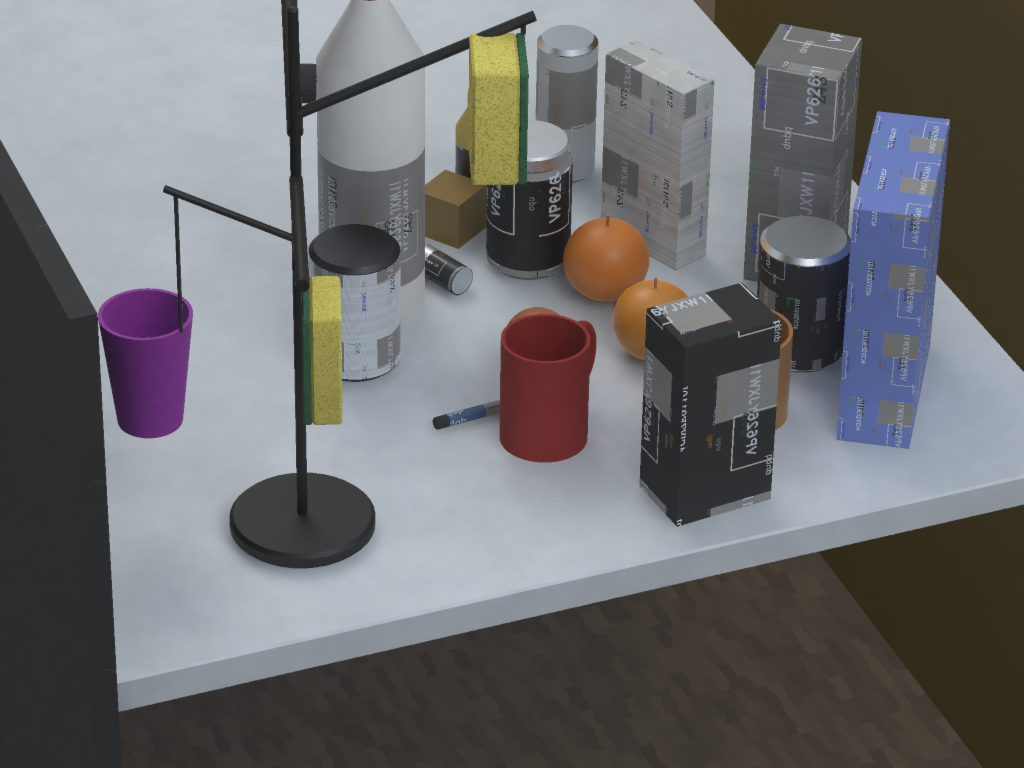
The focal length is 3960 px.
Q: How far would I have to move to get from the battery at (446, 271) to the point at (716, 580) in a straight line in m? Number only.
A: 1.12
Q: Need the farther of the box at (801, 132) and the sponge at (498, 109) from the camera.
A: box
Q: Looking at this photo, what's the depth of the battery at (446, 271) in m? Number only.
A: 3.31
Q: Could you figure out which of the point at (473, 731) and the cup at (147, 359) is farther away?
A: point at (473, 731)
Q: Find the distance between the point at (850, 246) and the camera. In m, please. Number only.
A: 3.20
